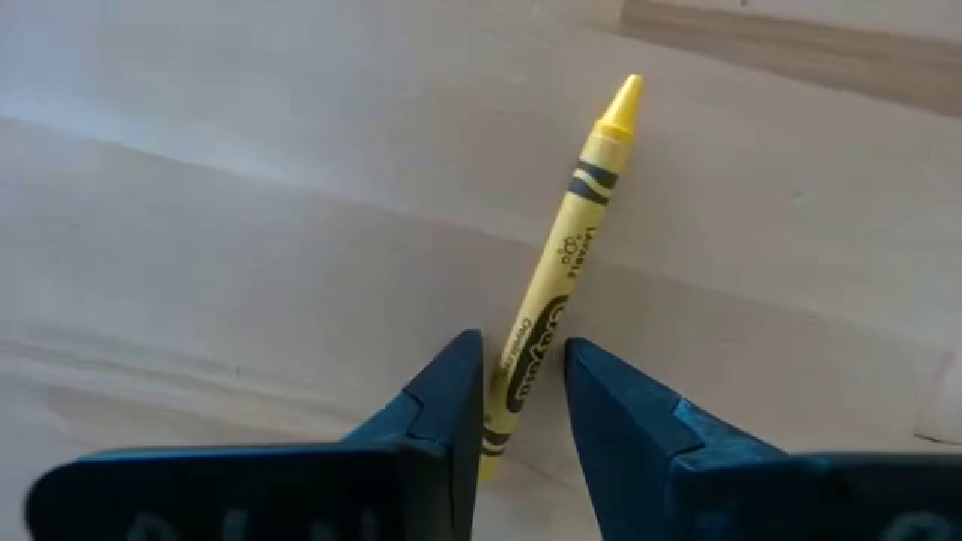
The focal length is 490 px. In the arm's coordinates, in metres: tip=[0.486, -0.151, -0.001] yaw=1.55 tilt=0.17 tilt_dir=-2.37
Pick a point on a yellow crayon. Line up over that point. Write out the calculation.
Yellow crayon: at (559, 271)
Where the gripper would land: (535, 353)
Offset right in the picture ~ 0.005 m
Offset up in the picture ~ 0.020 m
Picture right, in the arm's axes = (cos(yaw), sin(yaw)) = (cos(1.55), sin(1.55)) = (0.021, 1.000)
Picture up, in the arm's axes = (-sin(yaw), cos(yaw)) = (-1.000, 0.021)
Move = offset right * picture right + offset up * picture up = 0.005 * (0.021, 1.000) + 0.020 * (-1.000, 0.021) = (-0.020, 0.005) m
Target = tip + move = (0.486, -0.151) + (-0.020, 0.005) = (0.466, -0.146) m
Distance to move = sqrt((-0.020)**2 + 0.005**2) = 0.021 m
Already lined up (within 0.02 m)? 0.021 >= 0.02, so no
